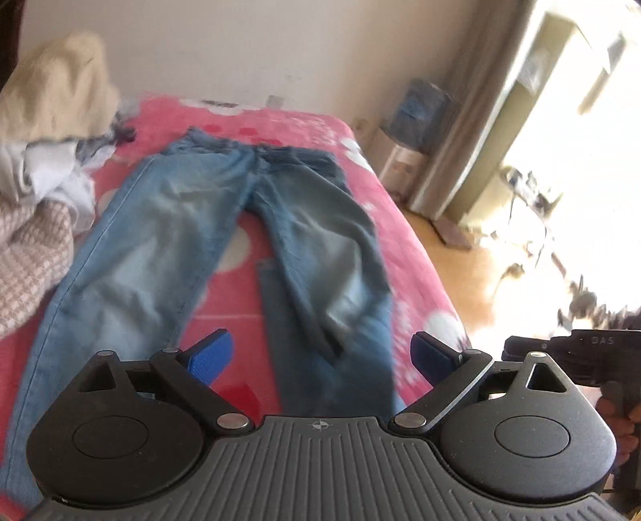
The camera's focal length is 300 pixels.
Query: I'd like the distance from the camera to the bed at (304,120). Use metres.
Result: 0.789 m.
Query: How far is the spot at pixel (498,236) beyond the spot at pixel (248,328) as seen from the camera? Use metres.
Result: 1.482 m.
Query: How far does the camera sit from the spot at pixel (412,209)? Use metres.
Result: 1.699 m.
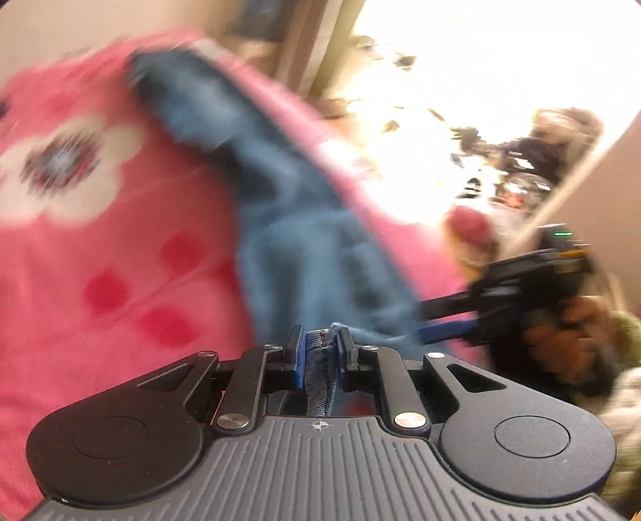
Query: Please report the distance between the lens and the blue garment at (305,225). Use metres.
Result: 0.346 m.
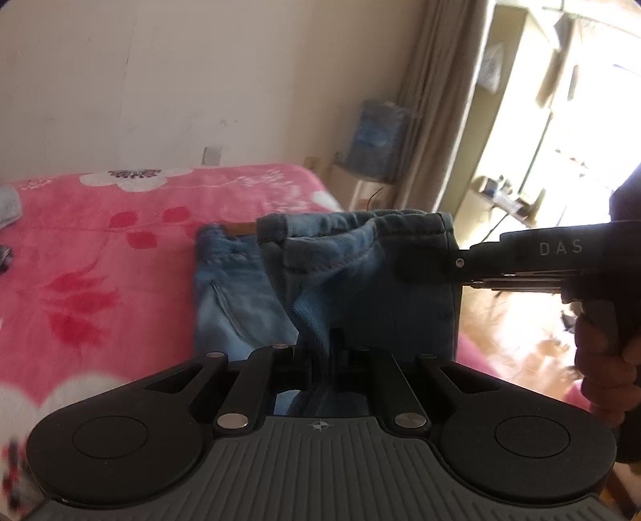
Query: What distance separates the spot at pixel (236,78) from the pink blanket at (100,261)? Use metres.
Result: 1.109 m.
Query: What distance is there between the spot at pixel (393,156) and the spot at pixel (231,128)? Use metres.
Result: 0.765 m.
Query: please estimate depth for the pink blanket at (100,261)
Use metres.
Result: 0.303 m.
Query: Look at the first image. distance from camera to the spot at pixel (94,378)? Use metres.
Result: 0.066 m.
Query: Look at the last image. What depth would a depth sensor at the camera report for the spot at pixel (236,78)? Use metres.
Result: 1.079 m.
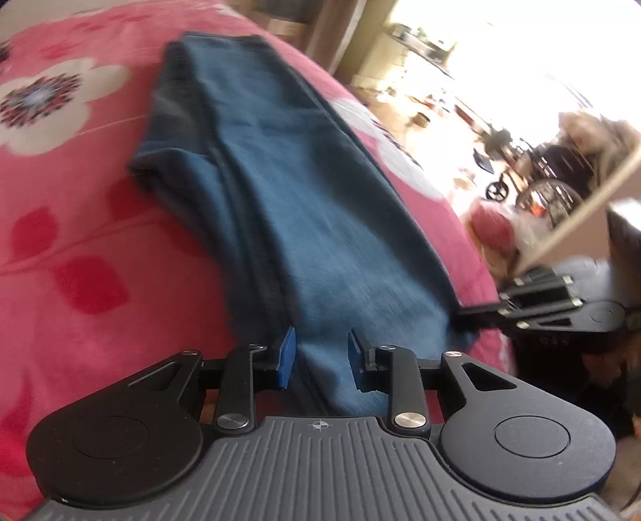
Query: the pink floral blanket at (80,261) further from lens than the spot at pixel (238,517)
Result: Yes.
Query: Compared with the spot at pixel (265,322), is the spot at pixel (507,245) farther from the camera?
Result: Yes.
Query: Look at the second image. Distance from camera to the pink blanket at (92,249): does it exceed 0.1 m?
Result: Yes.
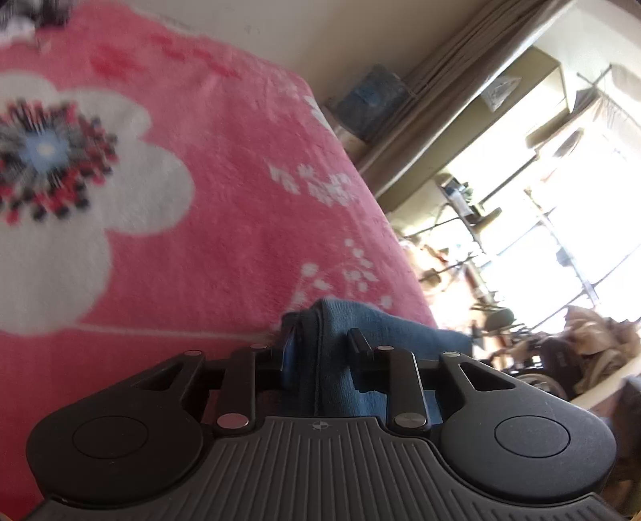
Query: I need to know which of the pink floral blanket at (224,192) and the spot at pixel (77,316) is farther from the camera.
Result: The pink floral blanket at (224,192).
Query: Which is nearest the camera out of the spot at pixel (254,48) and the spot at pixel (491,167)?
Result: The spot at pixel (254,48).
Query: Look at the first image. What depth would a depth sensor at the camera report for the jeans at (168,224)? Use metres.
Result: 0.325 m.
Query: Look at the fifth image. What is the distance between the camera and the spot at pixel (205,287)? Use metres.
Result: 0.185 m.
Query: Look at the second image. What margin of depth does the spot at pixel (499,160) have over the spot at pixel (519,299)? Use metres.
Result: 1.304 m.
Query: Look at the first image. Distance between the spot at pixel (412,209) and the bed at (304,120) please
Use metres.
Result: 1.083 m.
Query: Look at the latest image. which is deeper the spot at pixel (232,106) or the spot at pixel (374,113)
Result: The spot at pixel (374,113).
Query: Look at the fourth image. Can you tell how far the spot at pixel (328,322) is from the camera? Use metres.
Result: 0.159 m.
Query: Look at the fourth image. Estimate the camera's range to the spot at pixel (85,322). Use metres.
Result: 0.128 m.
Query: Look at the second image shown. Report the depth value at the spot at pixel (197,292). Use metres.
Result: 0.257 m.
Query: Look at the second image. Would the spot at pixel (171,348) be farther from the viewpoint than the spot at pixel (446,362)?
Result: Yes.
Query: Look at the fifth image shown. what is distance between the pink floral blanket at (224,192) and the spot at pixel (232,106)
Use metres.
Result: 0.209 m.
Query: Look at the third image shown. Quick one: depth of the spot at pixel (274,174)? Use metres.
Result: 0.672 m.
